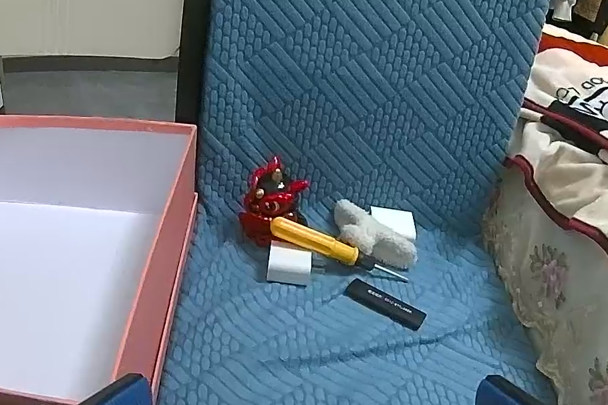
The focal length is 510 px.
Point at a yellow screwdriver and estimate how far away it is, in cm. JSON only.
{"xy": [316, 241], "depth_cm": 51.5}
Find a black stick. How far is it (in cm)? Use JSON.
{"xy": [387, 303], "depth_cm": 50.8}
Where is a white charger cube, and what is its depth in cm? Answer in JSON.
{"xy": [289, 263], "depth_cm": 50.6}
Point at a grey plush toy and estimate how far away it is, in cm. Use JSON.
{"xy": [373, 237], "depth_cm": 55.0}
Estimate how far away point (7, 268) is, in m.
0.46
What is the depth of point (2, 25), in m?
0.43
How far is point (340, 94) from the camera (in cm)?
51.9
